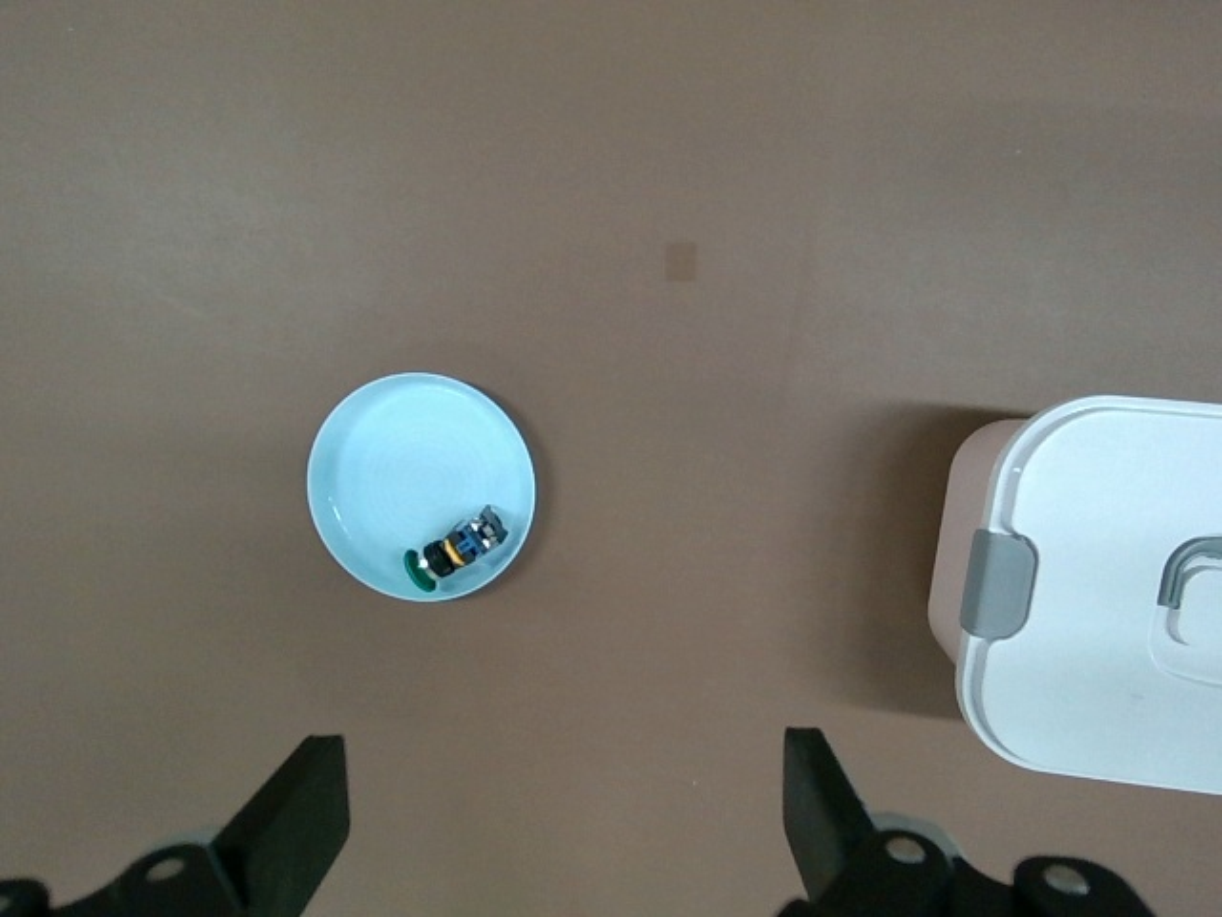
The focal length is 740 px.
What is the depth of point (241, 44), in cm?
57.0
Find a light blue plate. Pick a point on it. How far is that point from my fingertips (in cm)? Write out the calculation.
Where the fingertips would meet: at (570, 746), depth ≈ 16.4 cm
Light blue plate: at (417, 449), depth ≈ 60.3 cm
Forward = object depth − fingertip depth = 60.3 − 16.4 = 43.9 cm
Right of the fingertips ≈ -15.2 cm
Down from the fingertips ≈ -7.6 cm
Total distance = √(forward² + right² + down²) = √(43.9² + (-15.2)² + (-7.6)²) = 47.1 cm
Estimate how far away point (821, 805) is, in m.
0.12
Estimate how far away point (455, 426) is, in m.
0.60
